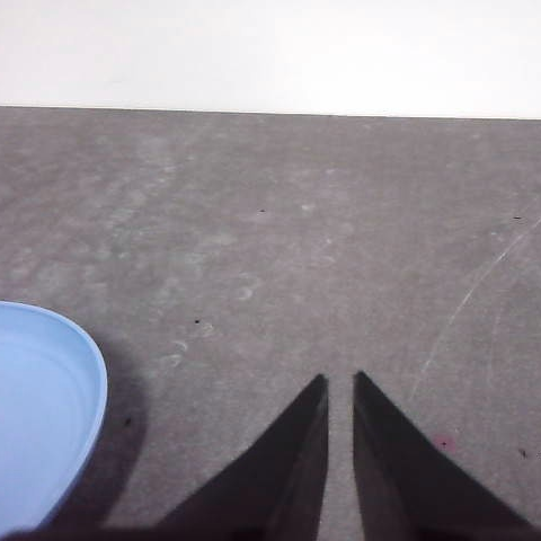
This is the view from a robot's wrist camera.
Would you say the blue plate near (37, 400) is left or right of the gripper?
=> left
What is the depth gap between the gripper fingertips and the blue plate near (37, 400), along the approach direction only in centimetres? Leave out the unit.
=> 12.2
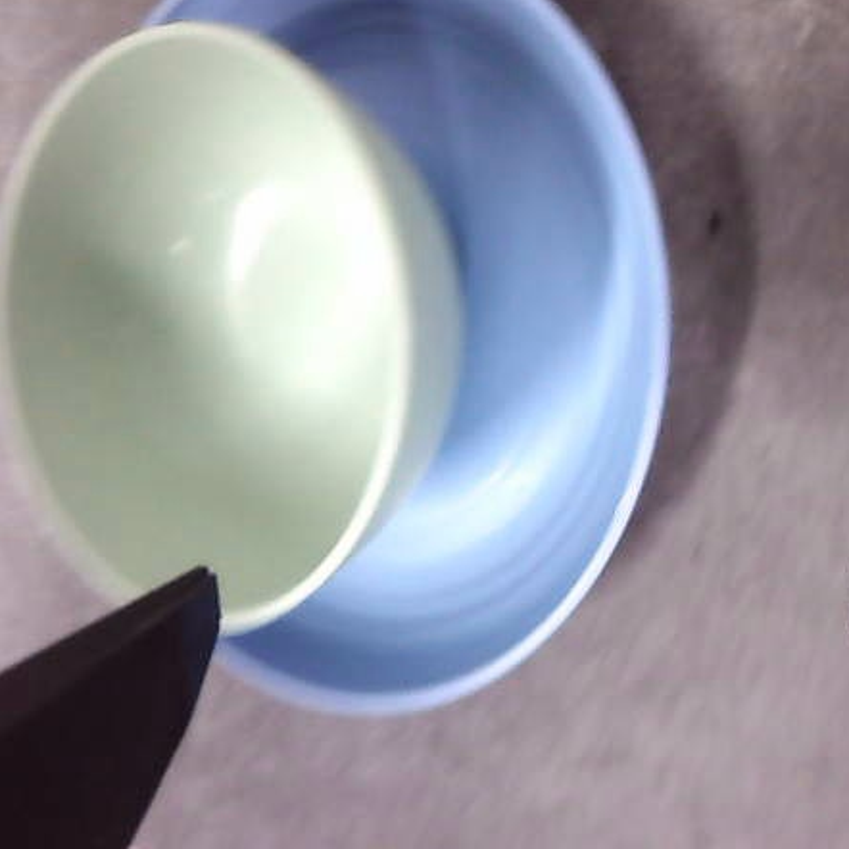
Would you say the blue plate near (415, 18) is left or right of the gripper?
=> left
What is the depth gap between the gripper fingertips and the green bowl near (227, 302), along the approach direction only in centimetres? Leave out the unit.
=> 14.9
